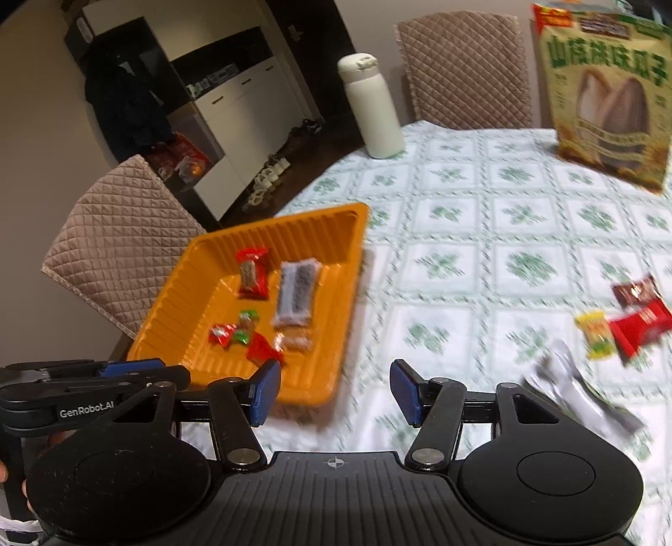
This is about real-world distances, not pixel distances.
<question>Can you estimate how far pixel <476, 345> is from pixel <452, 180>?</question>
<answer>I get 25.5cm.</answer>
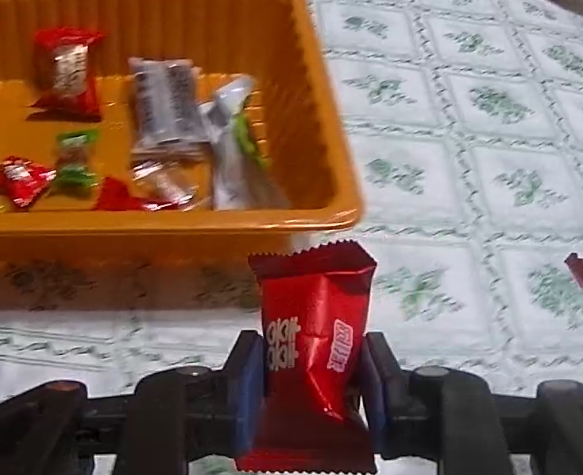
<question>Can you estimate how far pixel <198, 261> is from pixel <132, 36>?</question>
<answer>I get 17.6cm.</answer>
